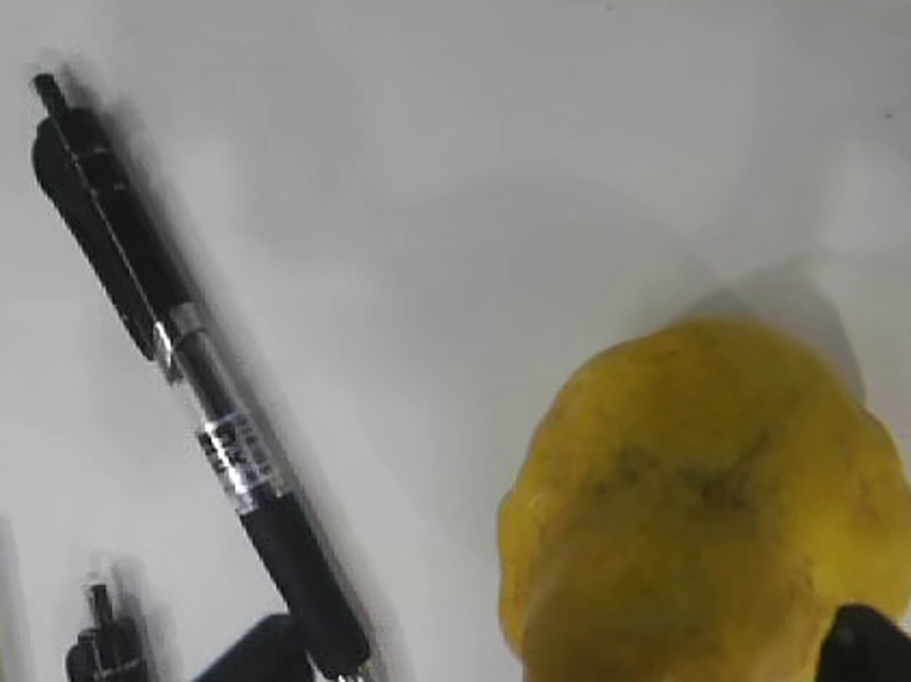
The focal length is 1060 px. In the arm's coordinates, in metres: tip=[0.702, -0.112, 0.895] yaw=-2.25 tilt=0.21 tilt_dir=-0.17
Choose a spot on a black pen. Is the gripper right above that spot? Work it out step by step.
Black pen: pixel (197, 406)
Spot straight below the gripper: (573, 560)
Error right in the picture ≈ -0.081 m
Error up in the picture ≈ 0.005 m
Picture right, in the arm's axes = (cos(yaw), sin(yaw)) = (cos(-2.25), sin(-2.25)) = (-0.628, -0.778)
Picture up, in the arm's axes = (-sin(yaw), cos(yaw)) = (0.778, -0.628)
Move = error right × picture right + error up × picture up = -0.081 × (-0.628, -0.778) + 0.005 × (0.778, -0.628) = (0.055, 0.060) m
Target = tip + move = (0.702, -0.112) + (0.055, 0.060) = (0.757, -0.052) m
Length of the move = √(0.055² + 0.060²) = 0.081 m
Lined up (within 0.02 m)? 0.081 ≥ 0.02, so no
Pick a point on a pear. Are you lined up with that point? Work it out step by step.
Pear: pixel (704, 534)
Spot straight below the gripper: (573, 560)
Error right in the picture ≈ 0.017 m
Error up in the picture ≈ 0.002 m
Picture right, in the arm's axes = (cos(yaw), sin(yaw)) = (cos(-2.25), sin(-2.25)) = (-0.628, -0.778)
Picture up, in the arm's axes = (-sin(yaw), cos(yaw)) = (0.778, -0.628)
Move = error right × picture right + error up × picture up = 0.017 × (-0.628, -0.778) + 0.002 × (0.778, -0.628) = (-0.009, -0.014) m
Target = tip + move = (0.702, -0.112) + (-0.009, -0.014) = (0.693, -0.126) m
Length of the move = √((-0.009)² + (-0.014)²) = 0.017 m
Lined up (within 0.02 m)? 0.017 < 0.02, so yes
